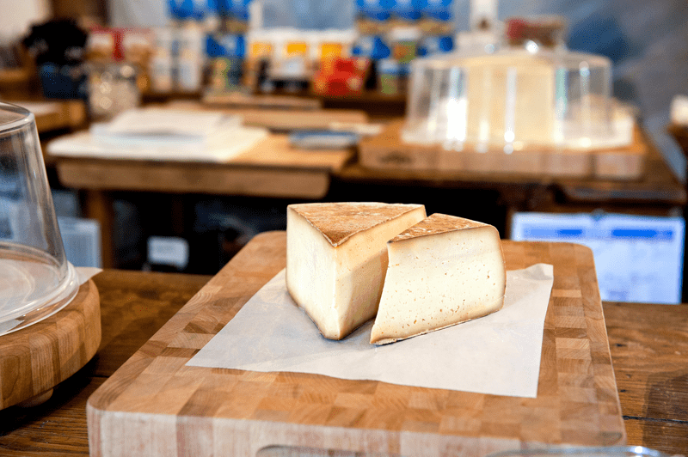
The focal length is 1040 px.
Q1. Which object, the cheese wedge near (341, 259) or the stack of paper near (163, 137), has more distance to the camera?
A1. stack of paper

Q2. What's the actual width across the cheese wedge near (341, 259), in inches? No need to be exact. Just the number.
A2. 4

Q3. How far does the white parchment paper near (401, 362) lie from the point of view of this shot, in inches? No need to be exact. Just the number.
A3. 32

Q4. Length of the wooden stand near (503, 161), in inches? No need to be exact. Just the number.
A4. 15

